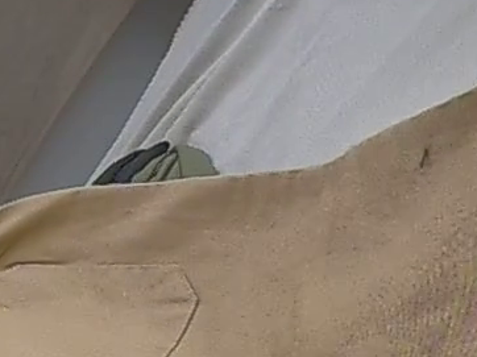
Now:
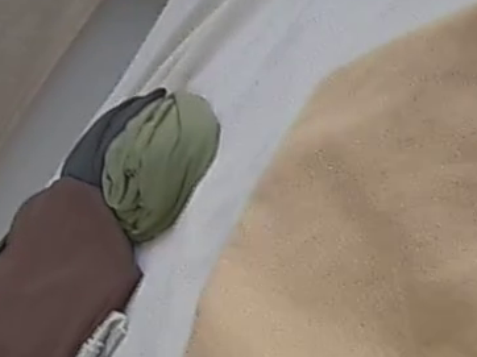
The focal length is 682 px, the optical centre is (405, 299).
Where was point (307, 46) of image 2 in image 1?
[304, 105]
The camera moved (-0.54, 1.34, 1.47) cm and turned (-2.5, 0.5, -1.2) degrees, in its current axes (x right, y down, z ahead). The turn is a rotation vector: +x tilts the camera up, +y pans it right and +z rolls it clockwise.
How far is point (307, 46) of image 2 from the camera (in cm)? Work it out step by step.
Match in image 1: (304, 105)
Lens distortion: too large to triangulate
Estimated depth: about 43.1 cm
